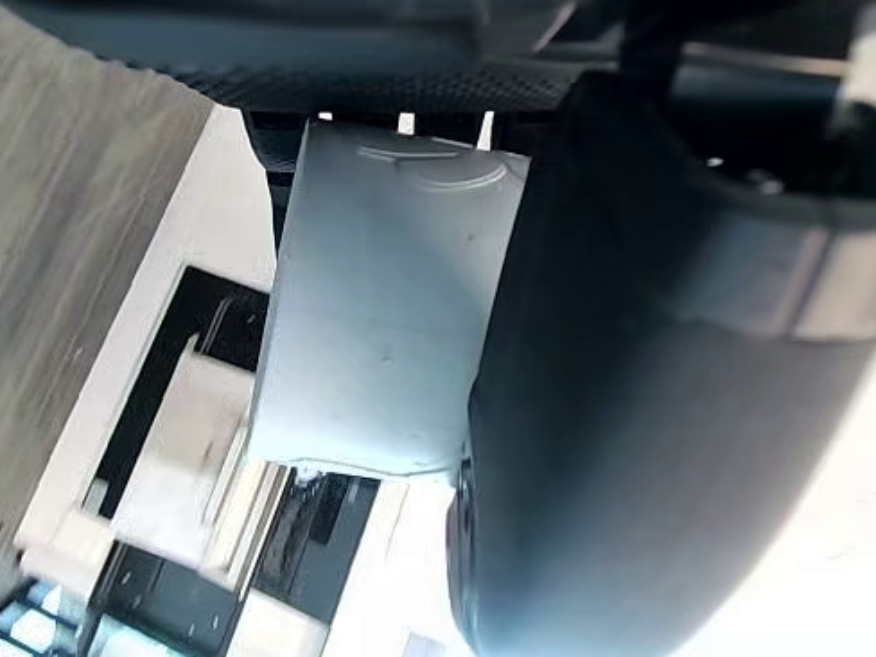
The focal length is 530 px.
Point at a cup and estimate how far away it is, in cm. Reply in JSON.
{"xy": [394, 316], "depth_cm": 9.0}
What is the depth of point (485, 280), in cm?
9.1
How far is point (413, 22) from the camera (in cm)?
5.0
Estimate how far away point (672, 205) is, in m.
0.042
